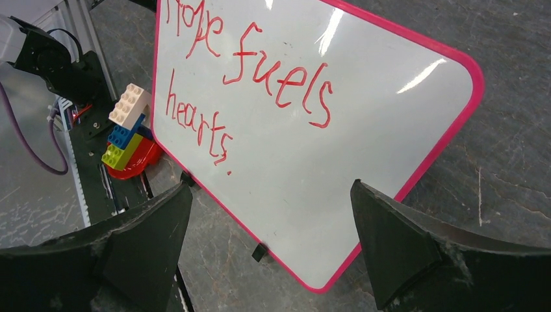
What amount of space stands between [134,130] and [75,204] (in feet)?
0.62

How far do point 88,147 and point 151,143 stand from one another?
0.15 metres

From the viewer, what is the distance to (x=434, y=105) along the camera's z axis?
188 mm

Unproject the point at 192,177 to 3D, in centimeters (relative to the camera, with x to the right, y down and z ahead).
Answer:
(-11.9, 3.0, 41.1)

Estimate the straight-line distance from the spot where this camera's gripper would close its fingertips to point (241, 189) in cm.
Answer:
20.2

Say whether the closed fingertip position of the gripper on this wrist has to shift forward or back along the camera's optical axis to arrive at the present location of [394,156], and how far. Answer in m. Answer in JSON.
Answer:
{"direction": "forward", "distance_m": 0.065}

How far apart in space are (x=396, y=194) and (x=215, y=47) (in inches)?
9.16

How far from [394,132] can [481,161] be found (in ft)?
0.67

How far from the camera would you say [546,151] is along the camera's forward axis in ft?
1.05

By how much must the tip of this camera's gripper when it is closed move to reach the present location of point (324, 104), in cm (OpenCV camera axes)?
(4.5, -6.2, 9.0)

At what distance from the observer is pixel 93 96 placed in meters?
0.53

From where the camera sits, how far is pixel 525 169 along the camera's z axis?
0.32 m

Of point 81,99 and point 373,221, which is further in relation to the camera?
point 81,99

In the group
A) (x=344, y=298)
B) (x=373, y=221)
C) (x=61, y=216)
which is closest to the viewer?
(x=373, y=221)

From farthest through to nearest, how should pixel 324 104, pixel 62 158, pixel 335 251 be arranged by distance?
pixel 62 158 > pixel 335 251 > pixel 324 104

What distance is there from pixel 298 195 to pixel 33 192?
536 millimetres

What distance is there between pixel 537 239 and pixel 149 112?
0.53 metres

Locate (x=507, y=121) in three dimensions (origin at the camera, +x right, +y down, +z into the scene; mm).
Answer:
(284, -43, 338)

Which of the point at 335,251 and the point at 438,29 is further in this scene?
the point at 438,29

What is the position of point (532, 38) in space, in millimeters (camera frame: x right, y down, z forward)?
(330, -152, 356)

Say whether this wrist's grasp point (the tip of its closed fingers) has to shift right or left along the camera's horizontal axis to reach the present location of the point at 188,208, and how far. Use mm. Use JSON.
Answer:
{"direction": "left", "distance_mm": 43}

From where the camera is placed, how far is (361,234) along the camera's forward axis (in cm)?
13.2

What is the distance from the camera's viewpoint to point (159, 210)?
0.353 ft

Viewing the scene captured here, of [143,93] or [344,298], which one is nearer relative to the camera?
[344,298]

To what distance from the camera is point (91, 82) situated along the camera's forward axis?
0.52 meters

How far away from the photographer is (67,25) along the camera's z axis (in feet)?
2.11

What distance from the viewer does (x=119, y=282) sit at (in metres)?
0.08
